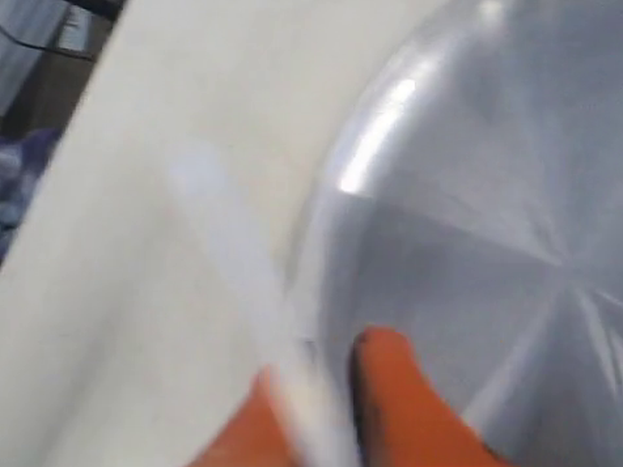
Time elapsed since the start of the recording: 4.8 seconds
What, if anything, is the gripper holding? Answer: The gripper is holding a thin, white, stick-like object.
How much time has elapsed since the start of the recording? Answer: 4.8 seconds
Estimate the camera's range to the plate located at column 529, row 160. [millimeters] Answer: 235 millimeters.
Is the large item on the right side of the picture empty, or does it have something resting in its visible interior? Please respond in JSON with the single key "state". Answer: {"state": "empty"}
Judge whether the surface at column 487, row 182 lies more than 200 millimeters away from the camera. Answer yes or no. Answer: Yes.
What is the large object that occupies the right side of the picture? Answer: A round, shiny metal plate
